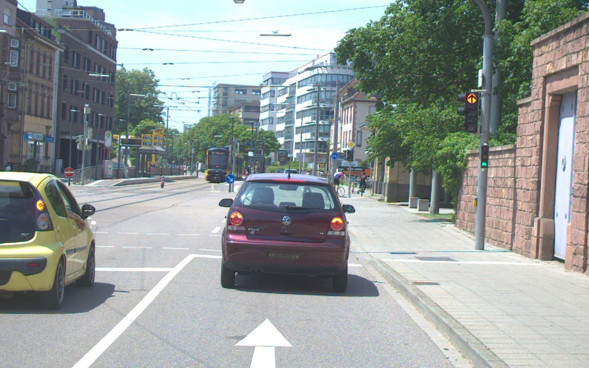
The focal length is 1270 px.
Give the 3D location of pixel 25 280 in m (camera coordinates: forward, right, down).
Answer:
(13.11, -2.76, 0.98)

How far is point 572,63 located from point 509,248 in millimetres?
5587

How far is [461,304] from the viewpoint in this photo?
1381cm

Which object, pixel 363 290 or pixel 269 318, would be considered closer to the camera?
pixel 269 318

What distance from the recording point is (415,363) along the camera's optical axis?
10278 millimetres

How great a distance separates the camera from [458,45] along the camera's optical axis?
3436cm

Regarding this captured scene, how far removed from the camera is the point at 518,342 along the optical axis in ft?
35.2

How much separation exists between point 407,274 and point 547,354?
25.6 ft

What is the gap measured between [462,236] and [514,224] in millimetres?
3310

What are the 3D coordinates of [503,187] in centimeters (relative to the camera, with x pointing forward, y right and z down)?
(2801, 461, 7)

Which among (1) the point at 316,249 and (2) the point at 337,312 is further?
(1) the point at 316,249

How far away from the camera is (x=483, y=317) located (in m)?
12.5

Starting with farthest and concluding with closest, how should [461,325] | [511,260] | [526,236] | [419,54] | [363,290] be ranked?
[419,54] → [526,236] → [511,260] → [363,290] → [461,325]

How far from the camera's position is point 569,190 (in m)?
22.2

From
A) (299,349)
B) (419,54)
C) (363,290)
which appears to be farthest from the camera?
(419,54)

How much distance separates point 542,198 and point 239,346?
1306 centimetres

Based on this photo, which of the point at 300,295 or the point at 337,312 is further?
the point at 300,295

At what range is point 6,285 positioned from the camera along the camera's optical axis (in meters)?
13.1

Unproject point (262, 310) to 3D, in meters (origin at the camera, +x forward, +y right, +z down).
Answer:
(13.85, -0.35, 1.36)

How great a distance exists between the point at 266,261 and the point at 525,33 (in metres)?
23.4

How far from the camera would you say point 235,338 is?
11605 millimetres

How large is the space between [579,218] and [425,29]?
45.9 ft

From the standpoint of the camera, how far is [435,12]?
34.6 meters
